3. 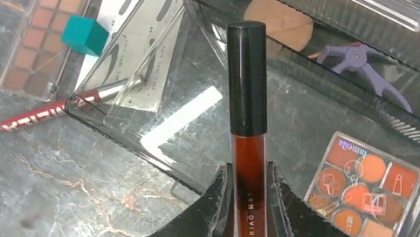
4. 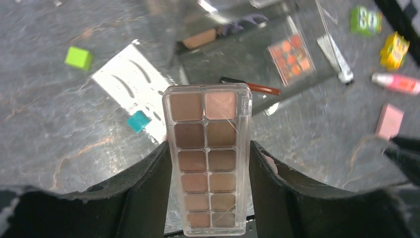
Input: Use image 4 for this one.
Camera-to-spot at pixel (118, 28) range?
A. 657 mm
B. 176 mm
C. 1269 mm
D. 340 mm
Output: D
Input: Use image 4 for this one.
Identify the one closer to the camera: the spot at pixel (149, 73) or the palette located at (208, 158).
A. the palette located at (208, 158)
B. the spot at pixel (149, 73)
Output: A
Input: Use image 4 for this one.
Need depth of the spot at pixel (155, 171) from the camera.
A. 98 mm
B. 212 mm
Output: A
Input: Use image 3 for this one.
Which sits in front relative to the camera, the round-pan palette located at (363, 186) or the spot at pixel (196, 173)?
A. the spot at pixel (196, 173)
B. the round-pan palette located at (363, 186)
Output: B
